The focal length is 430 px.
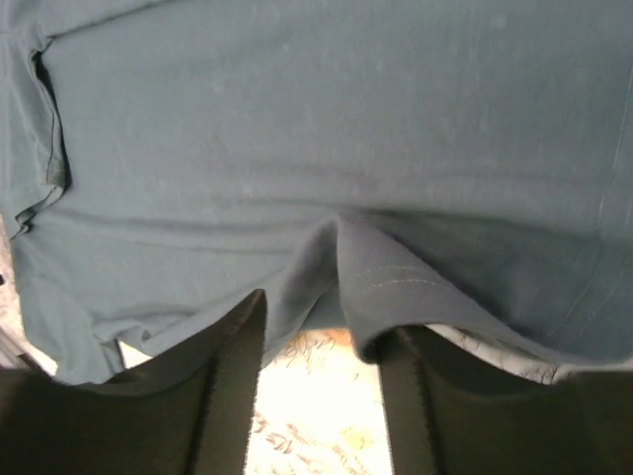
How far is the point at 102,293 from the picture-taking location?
0.37 meters

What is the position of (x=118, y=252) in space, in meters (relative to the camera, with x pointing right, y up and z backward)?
(-0.154, -0.012, -0.331)

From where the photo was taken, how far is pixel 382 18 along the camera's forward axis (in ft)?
0.50

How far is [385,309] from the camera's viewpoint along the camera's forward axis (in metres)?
0.12

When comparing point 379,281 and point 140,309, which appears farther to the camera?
point 140,309

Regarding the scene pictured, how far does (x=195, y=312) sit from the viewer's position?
28.1 centimetres

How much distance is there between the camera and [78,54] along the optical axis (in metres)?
0.29

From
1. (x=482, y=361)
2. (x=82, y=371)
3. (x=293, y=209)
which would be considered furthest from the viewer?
(x=82, y=371)

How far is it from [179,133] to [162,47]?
4.6cm

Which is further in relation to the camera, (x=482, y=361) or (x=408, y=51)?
(x=408, y=51)

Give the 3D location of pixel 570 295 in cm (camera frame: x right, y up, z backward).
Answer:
(7.9, -1.8, -13.0)

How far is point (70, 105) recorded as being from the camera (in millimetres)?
319

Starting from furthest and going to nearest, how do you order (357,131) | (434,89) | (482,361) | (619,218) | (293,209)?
(293,209)
(357,131)
(434,89)
(619,218)
(482,361)

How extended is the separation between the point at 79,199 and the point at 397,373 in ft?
1.13

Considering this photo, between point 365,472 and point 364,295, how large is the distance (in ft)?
0.43

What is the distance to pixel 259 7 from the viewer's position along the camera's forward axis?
0.19 meters

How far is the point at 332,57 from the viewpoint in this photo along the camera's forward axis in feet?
0.56

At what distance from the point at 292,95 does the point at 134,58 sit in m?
0.12

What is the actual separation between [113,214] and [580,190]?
1.000ft

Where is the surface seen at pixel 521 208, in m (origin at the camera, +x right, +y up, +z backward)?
(0.066, 0.009, -0.135)

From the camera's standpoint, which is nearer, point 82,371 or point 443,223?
point 443,223

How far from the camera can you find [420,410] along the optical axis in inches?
2.75

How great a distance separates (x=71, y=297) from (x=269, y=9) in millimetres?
367
